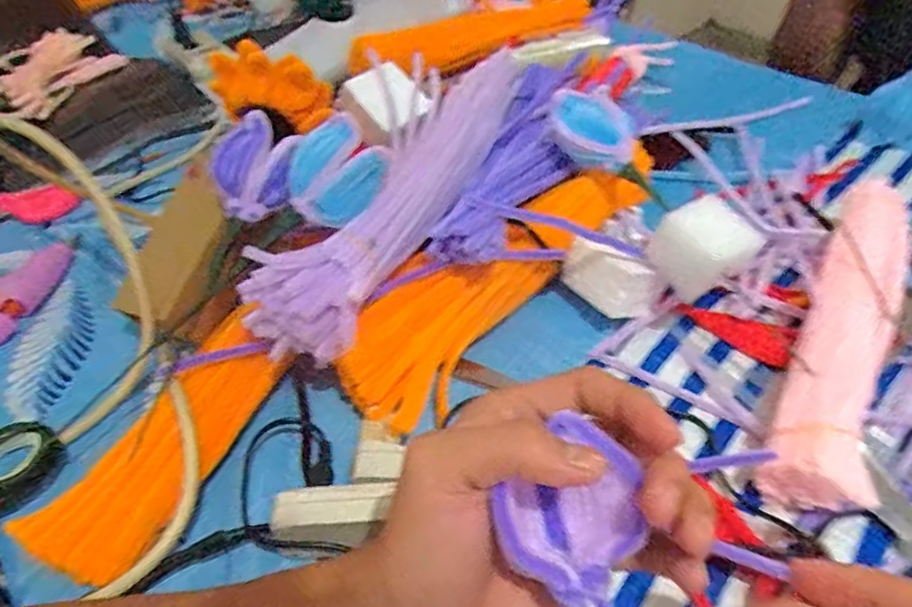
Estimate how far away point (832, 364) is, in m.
0.377
